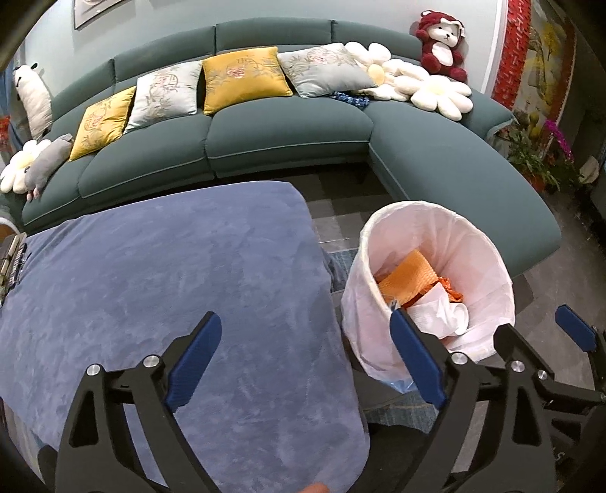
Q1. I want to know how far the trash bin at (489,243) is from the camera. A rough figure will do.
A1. 283 mm

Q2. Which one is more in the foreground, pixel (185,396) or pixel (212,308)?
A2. Pixel (185,396)

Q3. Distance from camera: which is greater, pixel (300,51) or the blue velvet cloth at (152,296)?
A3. Pixel (300,51)

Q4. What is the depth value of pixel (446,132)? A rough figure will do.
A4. 817 mm

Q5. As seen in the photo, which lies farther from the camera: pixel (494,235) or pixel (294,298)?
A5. Pixel (494,235)

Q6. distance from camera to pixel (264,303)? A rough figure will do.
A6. 312 mm

